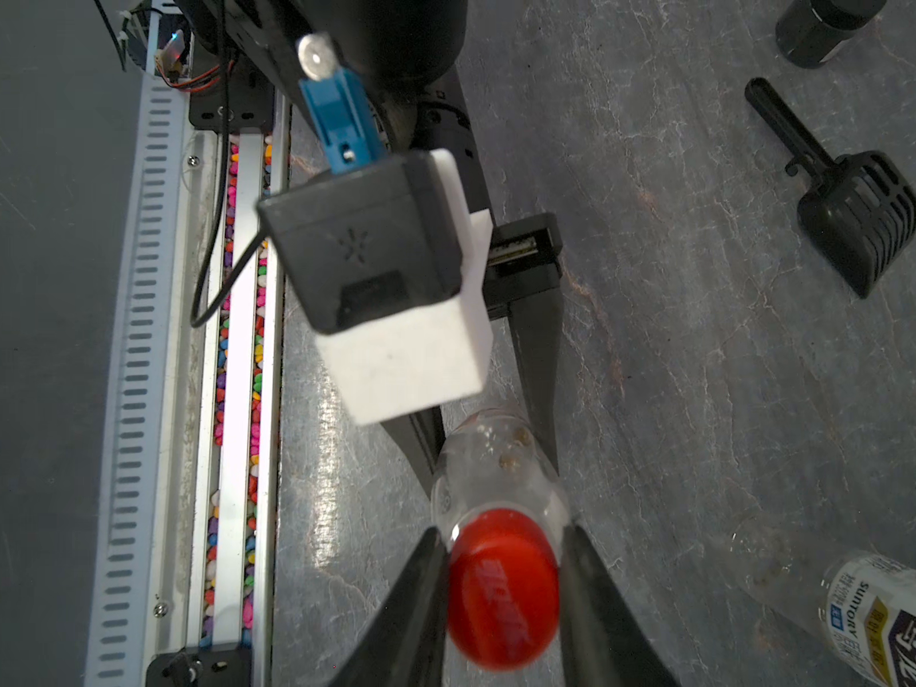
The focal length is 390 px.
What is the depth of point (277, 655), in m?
0.299
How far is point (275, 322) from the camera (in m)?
0.339
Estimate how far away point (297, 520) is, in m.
0.315
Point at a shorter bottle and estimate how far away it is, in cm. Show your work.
Location: (521, 513)
Endpoints: (447, 546), (562, 531)
Size in pixels = √((562 − 447)² + (546 − 531)²) = 116 px
True size ≈ 2.8 cm
Depth = focal length × true size ÷ size in pixels = 390 × 2.8 ÷ 116 = 9.4 cm
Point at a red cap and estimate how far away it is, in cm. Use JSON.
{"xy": [502, 614], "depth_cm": 8.7}
